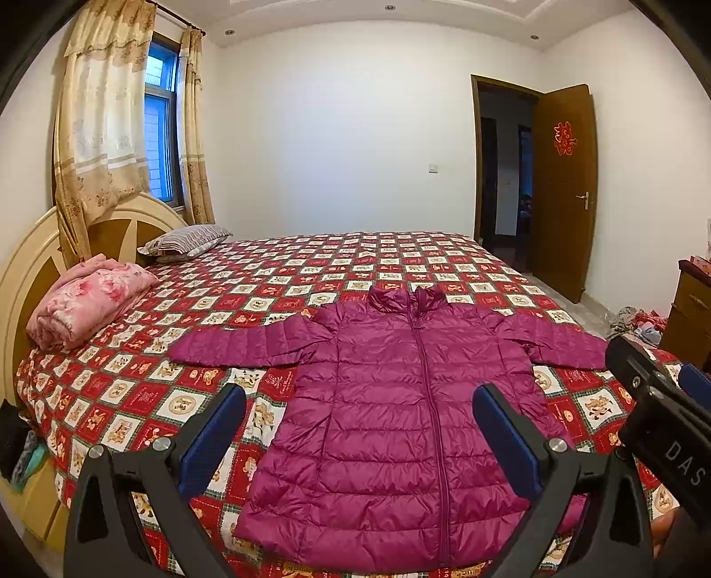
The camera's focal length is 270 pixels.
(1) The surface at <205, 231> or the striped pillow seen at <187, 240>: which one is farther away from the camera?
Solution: the surface at <205, 231>
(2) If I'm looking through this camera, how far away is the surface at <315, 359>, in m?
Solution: 0.48 m
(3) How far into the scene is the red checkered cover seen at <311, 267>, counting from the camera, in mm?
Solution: 1045 mm
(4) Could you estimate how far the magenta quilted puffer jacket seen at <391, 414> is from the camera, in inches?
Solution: 14 in
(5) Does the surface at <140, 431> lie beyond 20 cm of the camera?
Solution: yep
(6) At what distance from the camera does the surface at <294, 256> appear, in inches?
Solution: 47 in
